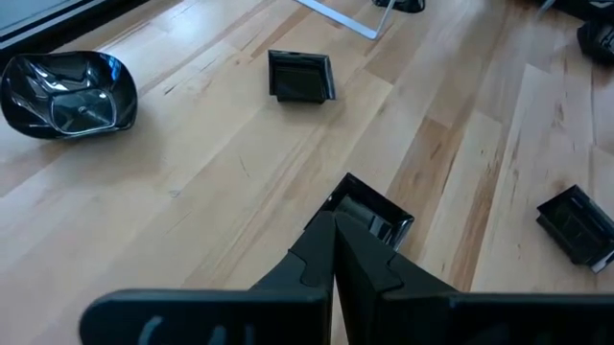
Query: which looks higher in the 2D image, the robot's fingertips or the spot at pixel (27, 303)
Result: the robot's fingertips
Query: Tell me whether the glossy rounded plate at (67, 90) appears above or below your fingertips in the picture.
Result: above
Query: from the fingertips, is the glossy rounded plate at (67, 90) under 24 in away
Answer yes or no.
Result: yes
